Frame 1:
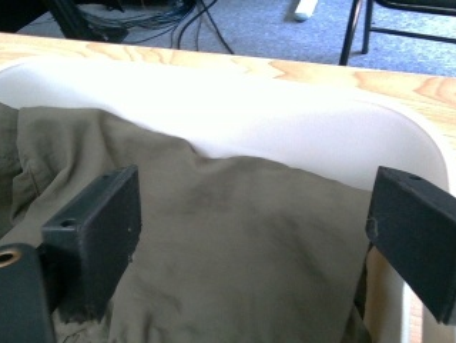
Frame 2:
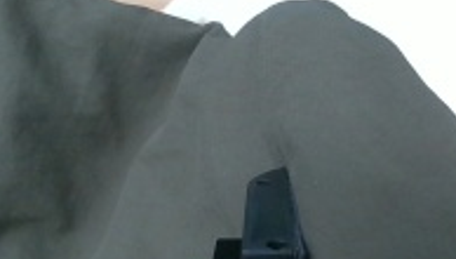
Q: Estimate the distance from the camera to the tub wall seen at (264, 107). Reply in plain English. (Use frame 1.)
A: The camera sees the tub wall seen at (264, 107) at a depth of 16.9 cm.
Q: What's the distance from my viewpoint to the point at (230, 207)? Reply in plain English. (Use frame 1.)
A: Along the camera's viewing axis, the point at (230, 207) is 20.2 cm out.
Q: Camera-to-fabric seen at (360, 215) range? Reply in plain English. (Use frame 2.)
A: Looking through the camera, the fabric seen at (360, 215) is about 7.6 cm away.
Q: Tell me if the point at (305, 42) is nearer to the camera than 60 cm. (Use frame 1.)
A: No
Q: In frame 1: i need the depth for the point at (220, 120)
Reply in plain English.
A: The photo places the point at (220, 120) at a depth of 18.9 cm.
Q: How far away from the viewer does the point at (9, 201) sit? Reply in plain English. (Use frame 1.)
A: The camera is separated from the point at (9, 201) by 20.0 cm.
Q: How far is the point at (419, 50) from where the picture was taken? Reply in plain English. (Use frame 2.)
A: The distance from the camera to the point at (419, 50) is 35.2 cm.
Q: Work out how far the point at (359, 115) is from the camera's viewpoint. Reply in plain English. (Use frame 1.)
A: The distance between the camera and the point at (359, 115) comes out to 14.7 cm.
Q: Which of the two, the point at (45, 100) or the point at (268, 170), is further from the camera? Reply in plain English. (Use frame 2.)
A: Of the point at (45, 100) and the point at (268, 170), the one farther from the camera is the point at (45, 100).
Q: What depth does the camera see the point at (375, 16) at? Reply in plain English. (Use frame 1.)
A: The distance between the lens and the point at (375, 16) is 127.6 cm.
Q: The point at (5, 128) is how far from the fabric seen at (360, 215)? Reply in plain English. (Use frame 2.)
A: The straight-line distance between the fabric seen at (360, 215) and the point at (5, 128) is 12.8 cm.
